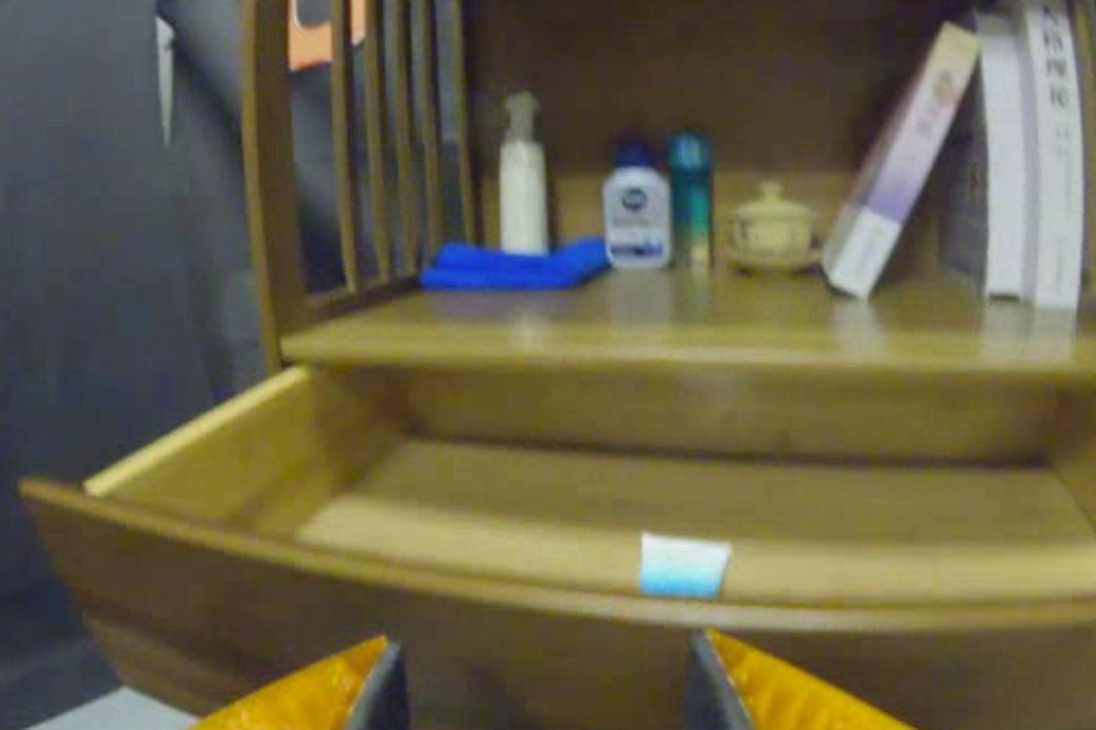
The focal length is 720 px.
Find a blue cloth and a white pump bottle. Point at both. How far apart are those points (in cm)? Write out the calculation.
Blue cloth: at (514, 266), depth ~ 58.9 cm
White pump bottle: at (523, 178), depth ~ 65.3 cm
Gap across the image ~ 10.8 cm
Depth gap = 65.3 - 58.9 = 6.4 cm
Straight-line distance = sqrt(gap across the image**2 + depth gap**2) = sqrt(10.8**2 + 6.4**2) = 12.6 cm
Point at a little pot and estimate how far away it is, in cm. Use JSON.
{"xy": [771, 228], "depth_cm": 57.2}
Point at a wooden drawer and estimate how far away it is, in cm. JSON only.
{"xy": [233, 600], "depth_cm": 18.7}
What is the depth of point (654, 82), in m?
0.634
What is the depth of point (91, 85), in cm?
87.5
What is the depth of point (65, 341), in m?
0.888
